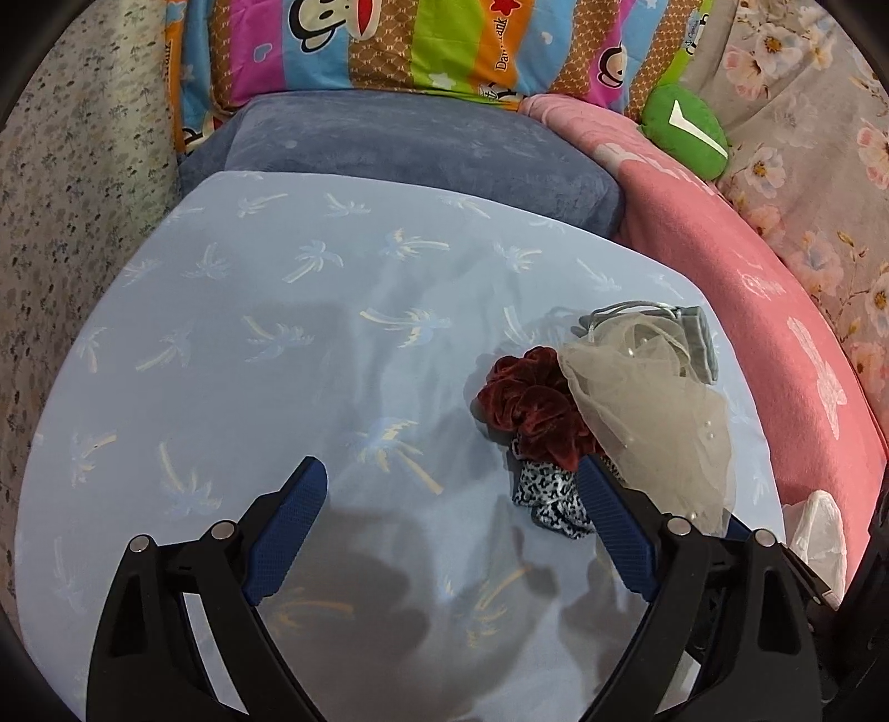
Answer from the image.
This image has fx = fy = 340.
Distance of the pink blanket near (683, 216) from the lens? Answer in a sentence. It's roughly 0.459m from the lens.
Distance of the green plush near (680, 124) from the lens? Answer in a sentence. It's roughly 0.712m from the lens.
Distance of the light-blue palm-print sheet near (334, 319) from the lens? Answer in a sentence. It's roughly 0.211m from the lens.
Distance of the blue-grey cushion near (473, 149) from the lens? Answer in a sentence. It's roughly 0.464m from the lens.
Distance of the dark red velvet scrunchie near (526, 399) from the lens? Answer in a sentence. It's roughly 0.168m from the lens.
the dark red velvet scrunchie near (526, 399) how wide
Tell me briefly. Approximately 0.040m.
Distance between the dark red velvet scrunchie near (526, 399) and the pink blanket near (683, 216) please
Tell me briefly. 0.545m
